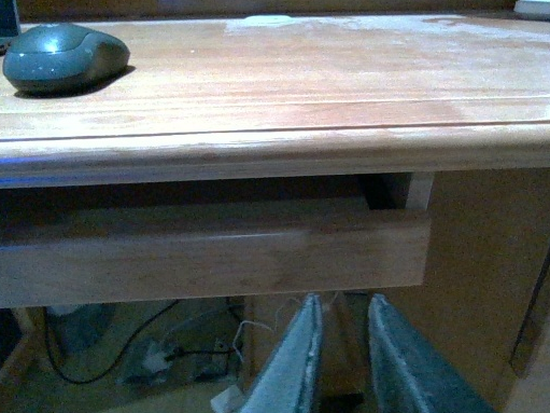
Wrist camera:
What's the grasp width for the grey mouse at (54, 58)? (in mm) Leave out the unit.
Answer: 46
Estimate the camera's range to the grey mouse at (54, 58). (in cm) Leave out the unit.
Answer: 26
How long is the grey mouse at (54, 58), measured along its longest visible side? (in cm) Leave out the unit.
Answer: 9
